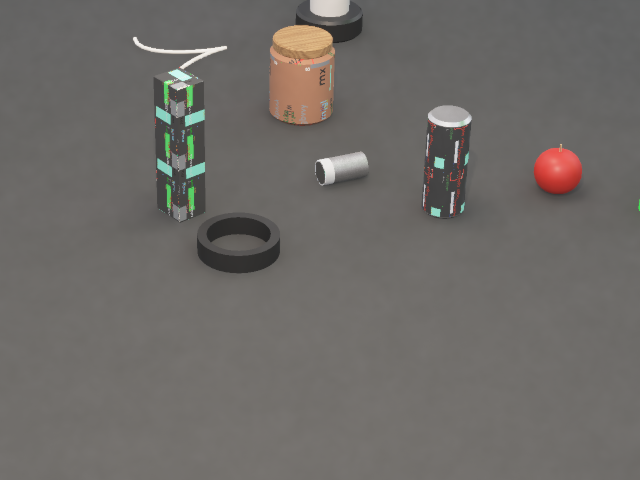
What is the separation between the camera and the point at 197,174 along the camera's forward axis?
1.943 metres

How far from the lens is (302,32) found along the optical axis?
7.117 feet

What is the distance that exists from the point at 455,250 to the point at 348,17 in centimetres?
61.1

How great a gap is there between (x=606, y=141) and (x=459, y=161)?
0.318m

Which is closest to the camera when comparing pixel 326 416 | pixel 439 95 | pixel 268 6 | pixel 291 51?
pixel 326 416

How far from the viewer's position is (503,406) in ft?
5.461

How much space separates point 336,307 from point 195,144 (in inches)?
10.86

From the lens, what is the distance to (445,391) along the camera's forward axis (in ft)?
5.524

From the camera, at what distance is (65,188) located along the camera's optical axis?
2023mm

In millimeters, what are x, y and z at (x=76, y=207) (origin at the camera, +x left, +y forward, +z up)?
(301, 1984, 40)

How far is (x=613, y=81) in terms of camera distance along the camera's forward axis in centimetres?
232.9

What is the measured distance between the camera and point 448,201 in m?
1.967

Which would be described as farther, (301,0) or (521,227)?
(301,0)

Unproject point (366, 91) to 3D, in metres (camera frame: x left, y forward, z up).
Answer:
(-0.066, 2.279, 0.211)

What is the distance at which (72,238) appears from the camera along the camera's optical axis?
1922 millimetres

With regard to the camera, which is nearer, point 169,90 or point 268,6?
point 169,90

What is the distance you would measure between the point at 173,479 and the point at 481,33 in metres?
1.130
